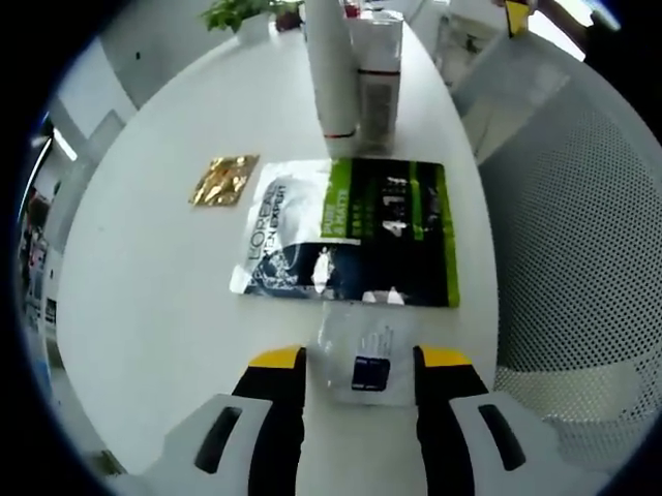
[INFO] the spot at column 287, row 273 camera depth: 14.3 centimeters
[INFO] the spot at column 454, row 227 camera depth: 15.0 centimeters
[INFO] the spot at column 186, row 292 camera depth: 14.4 centimeters
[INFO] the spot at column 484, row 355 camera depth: 11.7 centimeters
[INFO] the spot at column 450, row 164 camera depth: 17.2 centimeters
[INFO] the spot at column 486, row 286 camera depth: 13.4 centimeters
